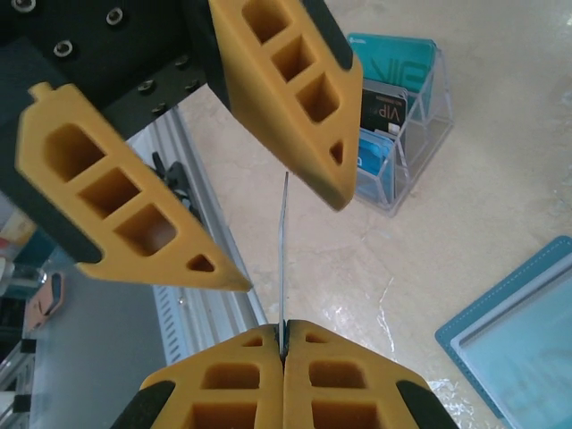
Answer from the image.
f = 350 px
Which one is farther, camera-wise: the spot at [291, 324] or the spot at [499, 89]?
The spot at [499, 89]

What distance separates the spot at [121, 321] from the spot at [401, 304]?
43.1 cm

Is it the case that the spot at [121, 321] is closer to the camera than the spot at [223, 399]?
No

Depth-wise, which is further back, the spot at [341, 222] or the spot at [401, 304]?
The spot at [341, 222]

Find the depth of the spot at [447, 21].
32.9 cm

